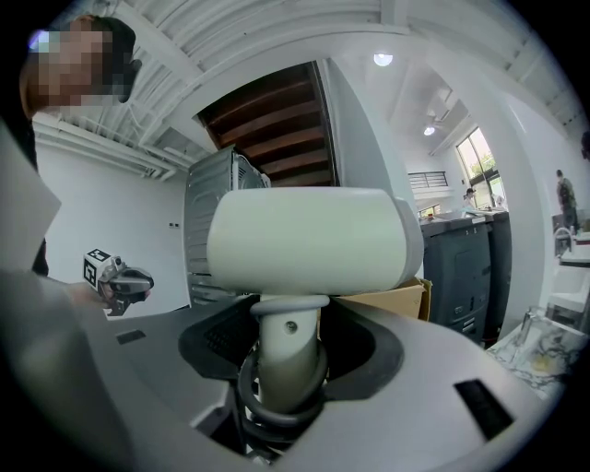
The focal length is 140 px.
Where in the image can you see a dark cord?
(287,418)

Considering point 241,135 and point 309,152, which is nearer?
point 241,135

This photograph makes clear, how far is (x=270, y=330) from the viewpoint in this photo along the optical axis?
0.225 ft

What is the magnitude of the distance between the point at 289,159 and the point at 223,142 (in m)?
0.831

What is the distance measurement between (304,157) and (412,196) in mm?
1387

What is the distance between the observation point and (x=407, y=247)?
0.059m

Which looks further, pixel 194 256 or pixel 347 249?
pixel 194 256

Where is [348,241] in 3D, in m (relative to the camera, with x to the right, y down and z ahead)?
(0.025, 0.004, 0.061)

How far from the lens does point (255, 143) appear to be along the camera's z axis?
148.3 cm

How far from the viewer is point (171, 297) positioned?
1670 millimetres

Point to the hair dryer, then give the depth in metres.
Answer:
[309,239], 0.062 metres

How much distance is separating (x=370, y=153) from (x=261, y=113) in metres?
1.264

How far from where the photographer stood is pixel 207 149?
1.524 meters

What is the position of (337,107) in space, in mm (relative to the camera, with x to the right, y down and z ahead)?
(419, -1190, 1018)

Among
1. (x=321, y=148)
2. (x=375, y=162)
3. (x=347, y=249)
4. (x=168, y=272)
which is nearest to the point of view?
(x=347, y=249)

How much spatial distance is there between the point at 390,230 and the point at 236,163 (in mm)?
990

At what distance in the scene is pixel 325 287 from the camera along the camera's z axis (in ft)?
0.217

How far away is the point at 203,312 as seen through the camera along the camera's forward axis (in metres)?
0.053

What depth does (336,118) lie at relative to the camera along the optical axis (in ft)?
3.954
